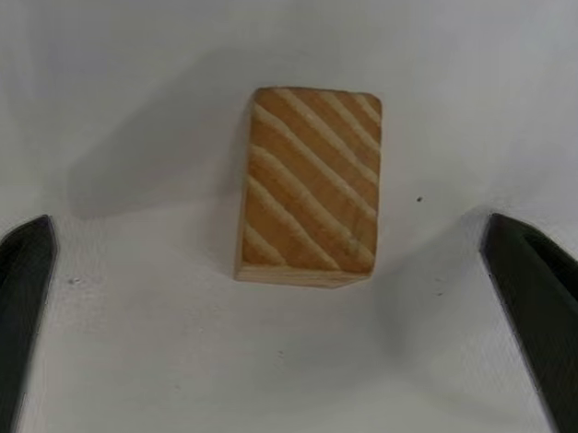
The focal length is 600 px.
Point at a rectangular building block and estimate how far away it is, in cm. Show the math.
Pixel: (312, 168)
Edges: (245, 181), (378, 193)
Size in pixels = sqrt((378 - 245)**2 + (193 - 181)**2) = 134 px
Physical size ~ 2.5 cm
Depth = focal length * physical size / size in pixels = 600 * 2.5 / 134 = 11.2 cm
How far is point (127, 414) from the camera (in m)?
0.176
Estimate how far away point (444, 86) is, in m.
0.115
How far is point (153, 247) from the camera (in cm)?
13.9
